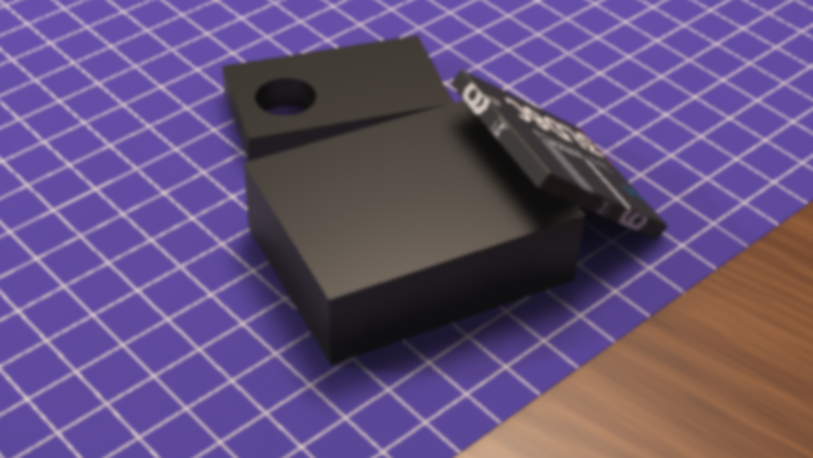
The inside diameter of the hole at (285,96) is 25 millimeters.
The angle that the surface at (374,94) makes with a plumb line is 90°.
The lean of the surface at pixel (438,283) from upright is 0°.
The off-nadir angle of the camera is 47°.
